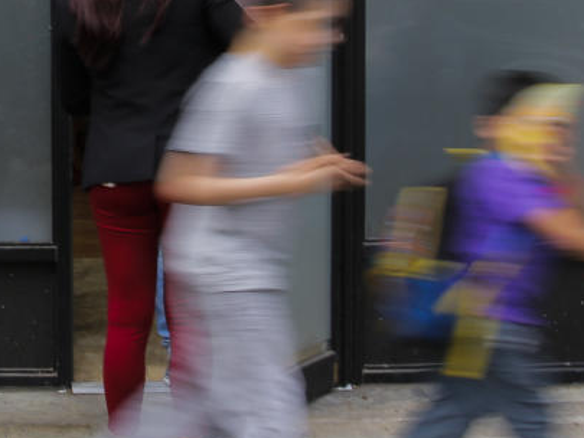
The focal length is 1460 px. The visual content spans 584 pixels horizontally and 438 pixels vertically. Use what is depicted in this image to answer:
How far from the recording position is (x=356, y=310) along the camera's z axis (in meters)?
5.72

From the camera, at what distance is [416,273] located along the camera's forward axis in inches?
152

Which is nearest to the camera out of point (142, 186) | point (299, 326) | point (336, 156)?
point (336, 156)

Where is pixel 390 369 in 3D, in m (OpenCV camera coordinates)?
(0.39, 0.59, 5.78)

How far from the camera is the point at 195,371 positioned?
369 cm

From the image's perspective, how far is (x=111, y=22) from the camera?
13.5 ft

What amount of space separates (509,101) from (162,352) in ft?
9.97

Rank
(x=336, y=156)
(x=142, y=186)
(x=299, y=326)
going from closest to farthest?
(x=336, y=156)
(x=142, y=186)
(x=299, y=326)

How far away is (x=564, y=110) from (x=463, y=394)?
799 millimetres

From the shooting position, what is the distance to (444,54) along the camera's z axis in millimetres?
5691

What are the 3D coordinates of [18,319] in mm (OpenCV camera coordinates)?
(-1055, 385, 5668)

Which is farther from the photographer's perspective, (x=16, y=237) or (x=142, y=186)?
(x=16, y=237)

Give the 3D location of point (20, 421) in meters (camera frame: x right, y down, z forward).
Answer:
(-0.98, 0.73, 5.32)

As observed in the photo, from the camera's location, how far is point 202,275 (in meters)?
3.51

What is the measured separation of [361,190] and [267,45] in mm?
2239

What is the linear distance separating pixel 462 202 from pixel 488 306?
28 centimetres

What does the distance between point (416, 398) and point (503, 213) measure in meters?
2.07

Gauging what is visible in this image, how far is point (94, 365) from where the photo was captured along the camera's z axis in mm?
6086

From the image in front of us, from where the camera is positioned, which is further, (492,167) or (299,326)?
(299,326)

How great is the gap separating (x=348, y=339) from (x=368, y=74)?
1.04 meters

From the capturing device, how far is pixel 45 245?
5.63 meters

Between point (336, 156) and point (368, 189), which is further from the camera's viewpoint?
point (368, 189)

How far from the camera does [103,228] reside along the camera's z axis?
168 inches
